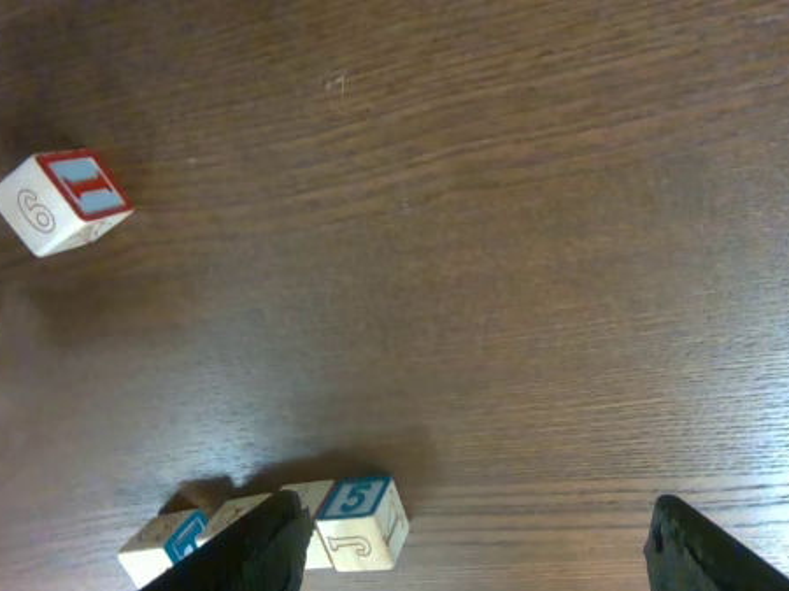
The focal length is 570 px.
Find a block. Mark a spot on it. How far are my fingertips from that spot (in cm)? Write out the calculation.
Where the fingertips would meet: pixel (472, 522), depth ≈ 9.5 cm
Block: pixel (60, 200), depth ≈ 21.8 cm
Forward = object depth - fingertip depth = 21.8 - 9.5 = 12.3 cm
Right of the fingertips ≈ -16.0 cm
Down from the fingertips ≈ -7.9 cm
Straight-line distance = √(forward² + right² + down²) = √(12.3² + (-16.0)² + (-7.9)²) = 21.7 cm
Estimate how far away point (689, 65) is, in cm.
19.3
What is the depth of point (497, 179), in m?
0.218
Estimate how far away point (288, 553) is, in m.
0.087
